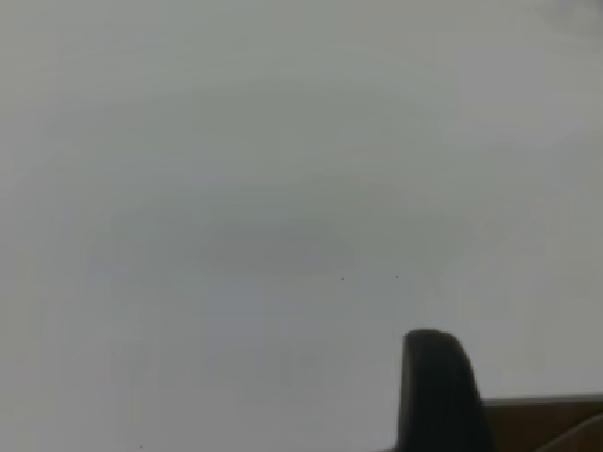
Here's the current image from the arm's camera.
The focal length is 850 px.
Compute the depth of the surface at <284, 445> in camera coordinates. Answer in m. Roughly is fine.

0.46 meters

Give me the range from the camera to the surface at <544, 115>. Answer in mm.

534 millimeters

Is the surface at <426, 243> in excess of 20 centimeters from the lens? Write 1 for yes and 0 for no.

1

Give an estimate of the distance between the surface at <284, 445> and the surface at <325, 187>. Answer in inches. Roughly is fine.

6 inches

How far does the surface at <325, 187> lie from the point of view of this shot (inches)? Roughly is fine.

20 inches

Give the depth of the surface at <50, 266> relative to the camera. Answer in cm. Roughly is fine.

49 centimeters

